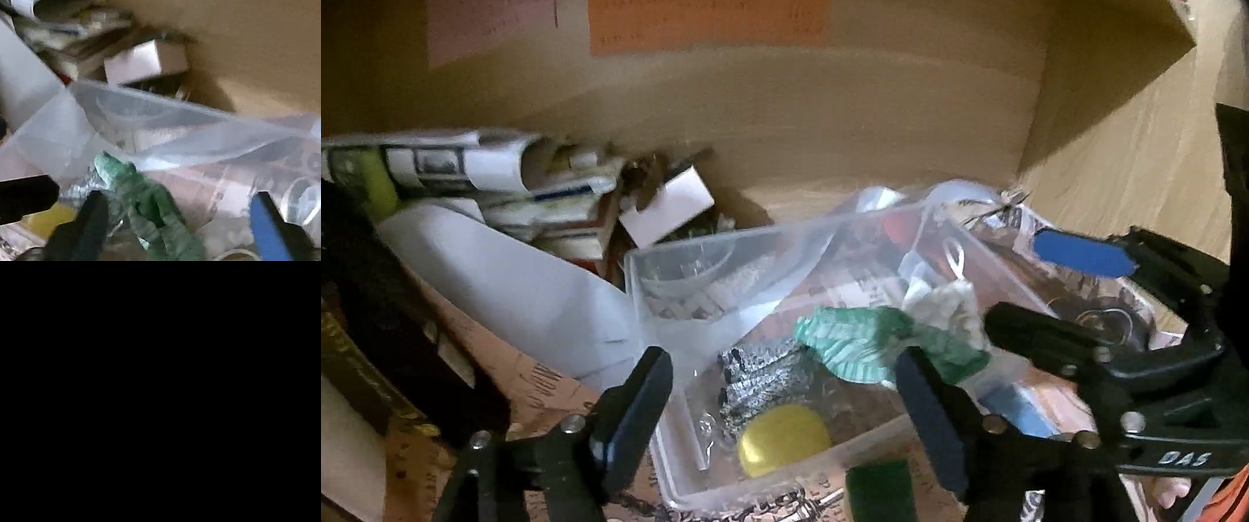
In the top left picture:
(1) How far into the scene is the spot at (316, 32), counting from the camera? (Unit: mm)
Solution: around 257mm
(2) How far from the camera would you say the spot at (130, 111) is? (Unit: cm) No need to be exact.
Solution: around 31cm
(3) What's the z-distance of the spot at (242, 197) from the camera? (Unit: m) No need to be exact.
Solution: around 0.26m
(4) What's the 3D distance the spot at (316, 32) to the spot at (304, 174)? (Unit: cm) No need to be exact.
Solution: around 14cm
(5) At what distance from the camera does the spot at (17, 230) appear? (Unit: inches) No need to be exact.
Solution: around 6in
